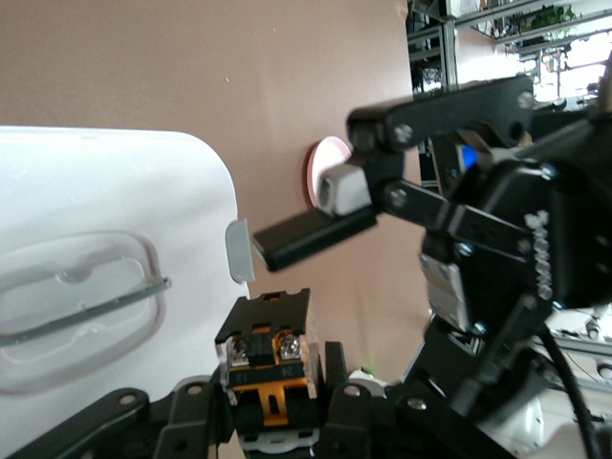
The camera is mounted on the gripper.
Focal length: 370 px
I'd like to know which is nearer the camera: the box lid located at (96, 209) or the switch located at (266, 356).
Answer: switch
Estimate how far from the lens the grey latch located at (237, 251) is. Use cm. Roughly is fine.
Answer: 37
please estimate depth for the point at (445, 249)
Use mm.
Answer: 136
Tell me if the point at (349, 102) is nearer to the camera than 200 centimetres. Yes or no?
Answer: Yes
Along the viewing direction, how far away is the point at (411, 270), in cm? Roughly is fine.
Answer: 124
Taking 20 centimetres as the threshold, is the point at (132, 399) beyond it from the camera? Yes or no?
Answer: No
